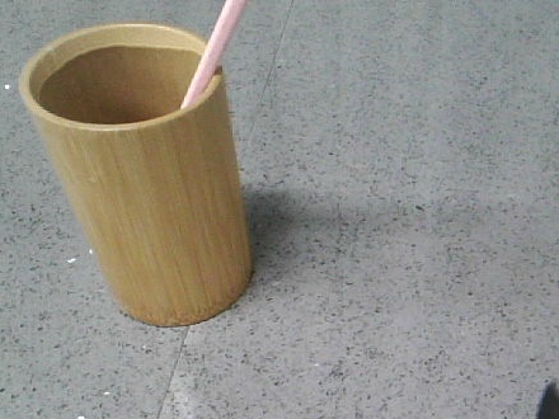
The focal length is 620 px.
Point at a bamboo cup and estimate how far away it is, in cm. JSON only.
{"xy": [145, 168], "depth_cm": 25.7}
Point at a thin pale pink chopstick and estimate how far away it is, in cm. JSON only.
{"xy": [221, 37], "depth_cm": 25.4}
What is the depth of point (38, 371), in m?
0.32
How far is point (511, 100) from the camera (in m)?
0.48
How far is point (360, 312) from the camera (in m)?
0.35
